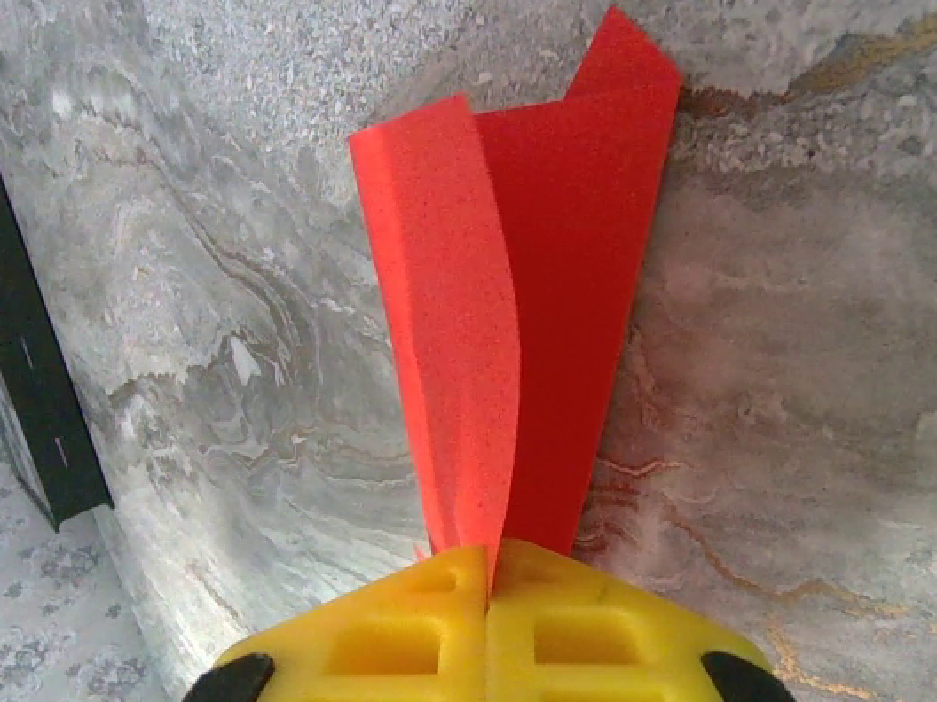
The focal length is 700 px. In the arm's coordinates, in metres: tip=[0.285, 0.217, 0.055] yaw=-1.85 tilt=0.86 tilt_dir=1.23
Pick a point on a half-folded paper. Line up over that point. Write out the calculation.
Half-folded paper: at (549, 280)
Where the gripper would land: (662, 465)
Offset right in the image: about -0.018 m
Offset up in the image: about 0.031 m
Image right, in the arm's axes = (cos(yaw), sin(yaw)) = (cos(-1.85), sin(-1.85)) = (-0.276, -0.961)
Image up, in the arm's axes = (-sin(yaw), cos(yaw)) = (0.961, -0.276)
Move = offset right * image right + offset up * image up = -0.018 * (-0.276, -0.961) + 0.031 * (0.961, -0.276) = (0.035, 0.009) m
Goal = tip + move = (0.285, 0.217) + (0.035, 0.009) = (0.320, 0.226) m
Distance to move = sqrt(0.035^2 + 0.009^2) = 0.036 m
Lined up before moving (within 0.02 m)? 0.036 >= 0.02, so no
